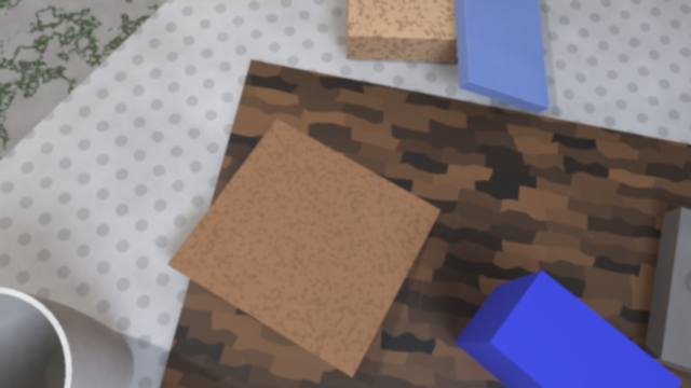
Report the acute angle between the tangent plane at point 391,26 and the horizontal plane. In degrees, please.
0
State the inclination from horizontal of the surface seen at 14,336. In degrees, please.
82
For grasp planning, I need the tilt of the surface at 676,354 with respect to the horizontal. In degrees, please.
0
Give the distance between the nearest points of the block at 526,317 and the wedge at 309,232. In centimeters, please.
4.6
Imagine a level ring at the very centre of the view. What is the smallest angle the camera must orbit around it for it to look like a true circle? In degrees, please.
16
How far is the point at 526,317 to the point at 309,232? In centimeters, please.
13.8
